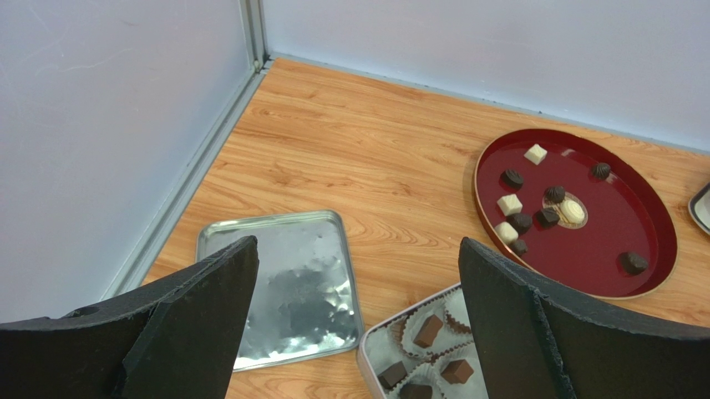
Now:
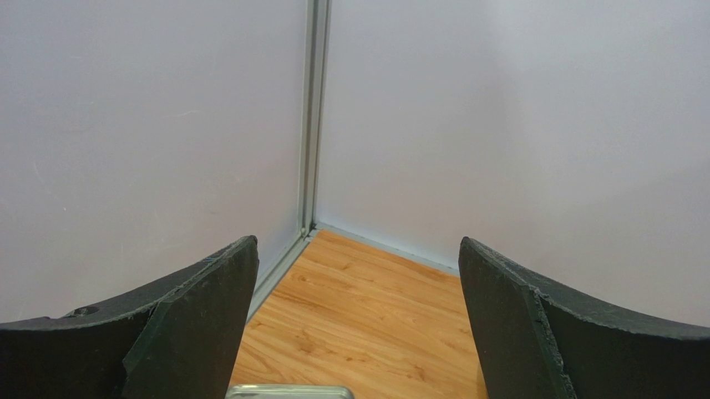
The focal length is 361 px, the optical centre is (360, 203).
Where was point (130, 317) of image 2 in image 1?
on the gripper
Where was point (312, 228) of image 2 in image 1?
[266, 60]
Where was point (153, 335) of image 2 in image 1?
on the gripper
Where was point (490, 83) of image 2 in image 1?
out of view
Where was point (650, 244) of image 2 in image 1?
[651, 21]
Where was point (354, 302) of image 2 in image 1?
[326, 130]
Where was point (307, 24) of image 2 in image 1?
out of view
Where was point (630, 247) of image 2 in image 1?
[628, 29]
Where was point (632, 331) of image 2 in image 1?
on the gripper
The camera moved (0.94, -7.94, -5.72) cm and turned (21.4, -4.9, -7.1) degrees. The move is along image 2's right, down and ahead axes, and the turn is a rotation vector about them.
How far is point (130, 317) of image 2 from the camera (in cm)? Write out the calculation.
Same point in image 1: it moves with the camera, so can't triangulate
Depth ≈ 6.8 cm
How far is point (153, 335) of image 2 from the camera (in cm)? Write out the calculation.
Same point in image 1: it moves with the camera, so can't triangulate
Depth ≈ 7.4 cm
